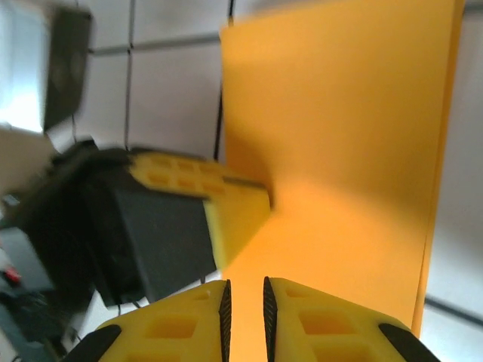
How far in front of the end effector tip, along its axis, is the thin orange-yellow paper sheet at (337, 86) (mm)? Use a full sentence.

The forward distance from the fingertips along the gripper's pointing direction to the thin orange-yellow paper sheet at (337, 86) is 61 mm.

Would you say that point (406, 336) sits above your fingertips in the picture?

Nope.

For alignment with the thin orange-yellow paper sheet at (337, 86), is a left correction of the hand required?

Nope.

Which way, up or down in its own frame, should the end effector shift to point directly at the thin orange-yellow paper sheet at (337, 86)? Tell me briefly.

The gripper should go up.

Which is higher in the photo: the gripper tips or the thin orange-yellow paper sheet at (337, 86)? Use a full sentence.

The thin orange-yellow paper sheet at (337, 86) is higher in the photo.

